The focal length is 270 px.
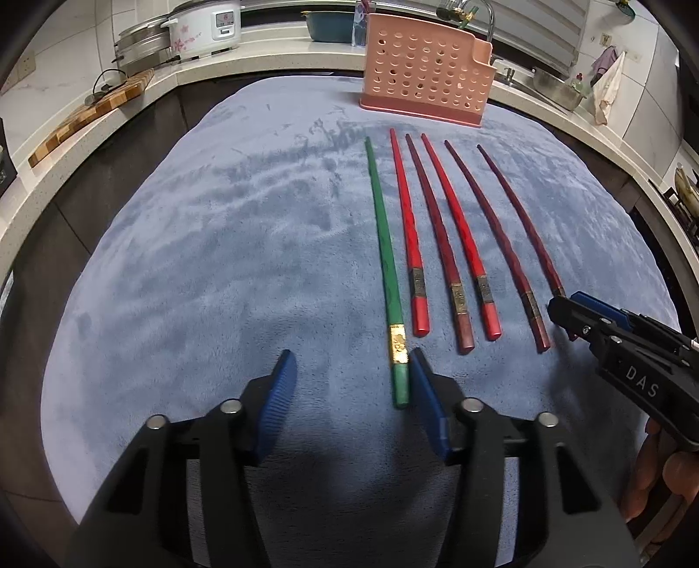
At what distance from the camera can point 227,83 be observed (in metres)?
0.445

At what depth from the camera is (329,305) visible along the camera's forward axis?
0.446 ft

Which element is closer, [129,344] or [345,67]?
[129,344]

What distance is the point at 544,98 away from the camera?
607 millimetres

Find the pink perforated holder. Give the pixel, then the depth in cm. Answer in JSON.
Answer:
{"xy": [426, 72], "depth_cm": 25.8}

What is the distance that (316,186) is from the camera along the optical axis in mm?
188

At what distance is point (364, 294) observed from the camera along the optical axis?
14.1 cm

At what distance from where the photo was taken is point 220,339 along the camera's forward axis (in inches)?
4.72

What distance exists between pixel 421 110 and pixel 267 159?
23.5 cm

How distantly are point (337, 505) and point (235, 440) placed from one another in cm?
5.8

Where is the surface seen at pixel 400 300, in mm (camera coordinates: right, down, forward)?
(27, 9, 139)

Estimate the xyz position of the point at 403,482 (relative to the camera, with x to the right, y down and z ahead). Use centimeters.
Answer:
(2.3, 8.5, 9.1)

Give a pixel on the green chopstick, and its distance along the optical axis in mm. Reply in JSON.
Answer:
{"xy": [387, 271], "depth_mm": 148}

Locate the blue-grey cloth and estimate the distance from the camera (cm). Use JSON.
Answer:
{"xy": [183, 262], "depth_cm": 13.9}

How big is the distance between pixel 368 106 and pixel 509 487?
1.353ft

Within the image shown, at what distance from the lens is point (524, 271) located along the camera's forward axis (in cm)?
16.1

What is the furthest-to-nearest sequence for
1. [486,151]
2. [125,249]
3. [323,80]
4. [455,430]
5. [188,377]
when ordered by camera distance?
[323,80]
[486,151]
[125,249]
[188,377]
[455,430]

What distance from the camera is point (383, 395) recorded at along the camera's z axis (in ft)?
0.370

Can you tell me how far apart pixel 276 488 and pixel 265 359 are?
0.060 metres

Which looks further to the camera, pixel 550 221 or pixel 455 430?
pixel 550 221
